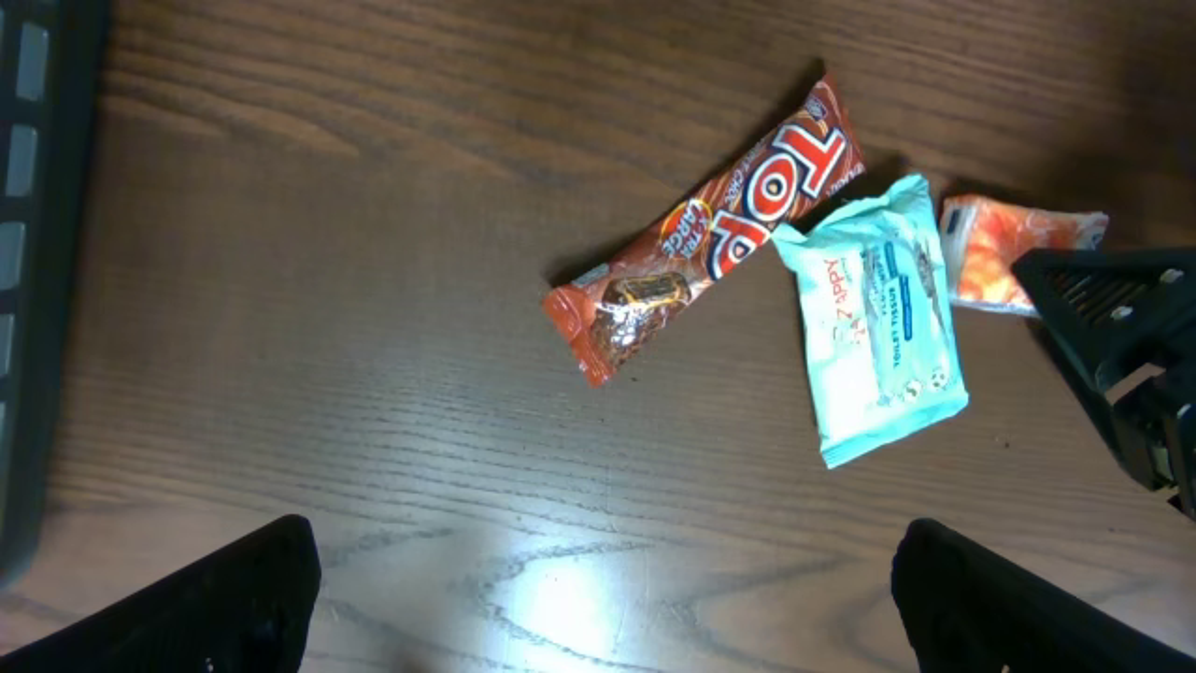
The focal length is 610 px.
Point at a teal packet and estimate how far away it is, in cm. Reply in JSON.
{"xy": [866, 262], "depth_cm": 27.9}
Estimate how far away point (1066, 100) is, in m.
0.32
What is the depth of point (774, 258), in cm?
31.1
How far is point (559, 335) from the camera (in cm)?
30.5
